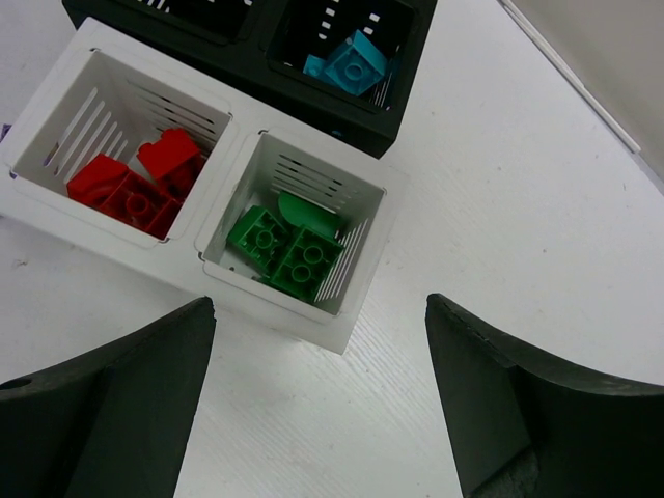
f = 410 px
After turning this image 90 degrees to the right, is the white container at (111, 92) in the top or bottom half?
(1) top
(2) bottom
1
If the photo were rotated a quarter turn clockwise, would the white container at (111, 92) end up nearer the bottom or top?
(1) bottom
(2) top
2
